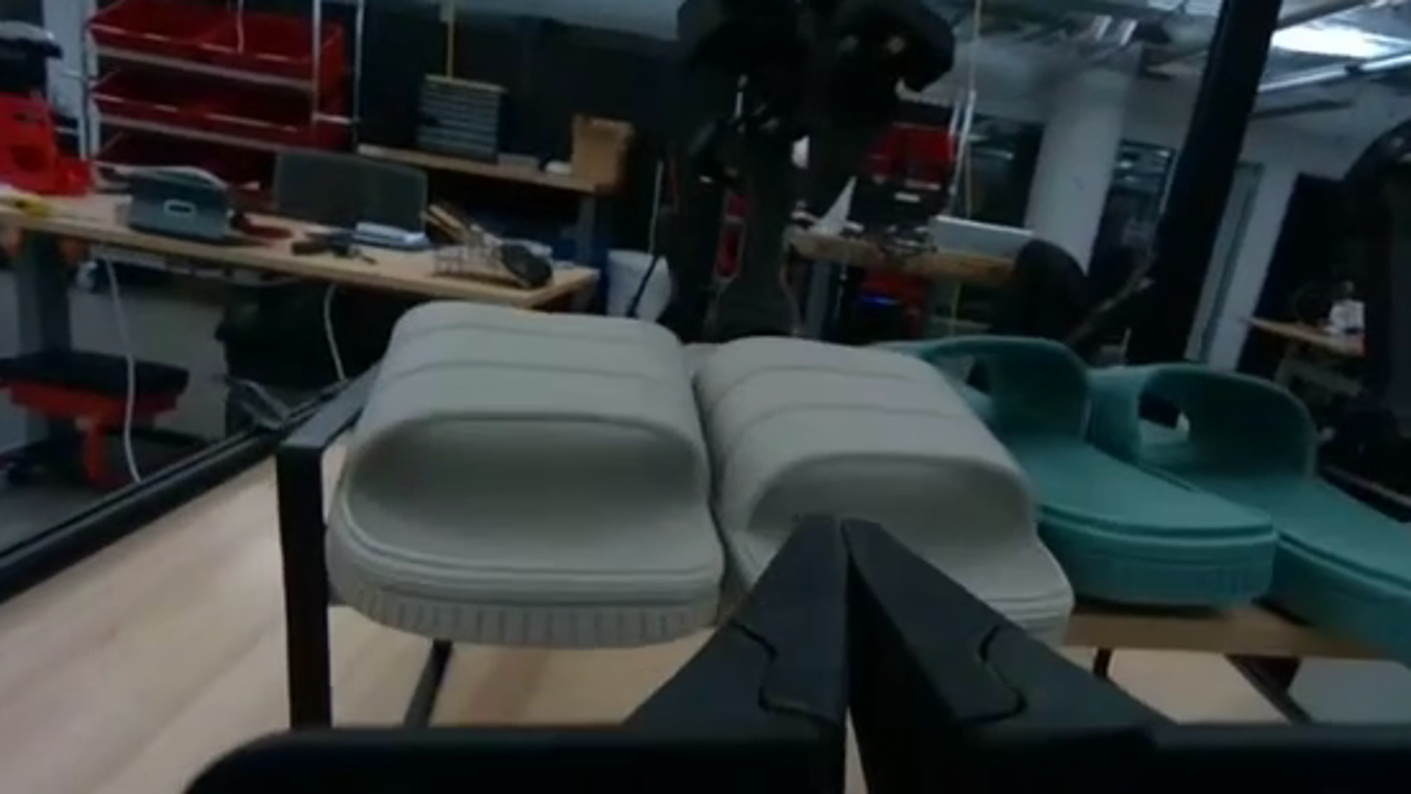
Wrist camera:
> To keep a tool well away from the light grey rubber slide at (521, 534), on which side of the teal slide at (1376, 580) should it wait, left or right in the image?
Right
> A gripper sweeps horizontally across the image from the right edge to the left edge. Which does it pass first, the light grey rubber slide at (521, 534) or the teal slide at (1376, 580)?
The teal slide
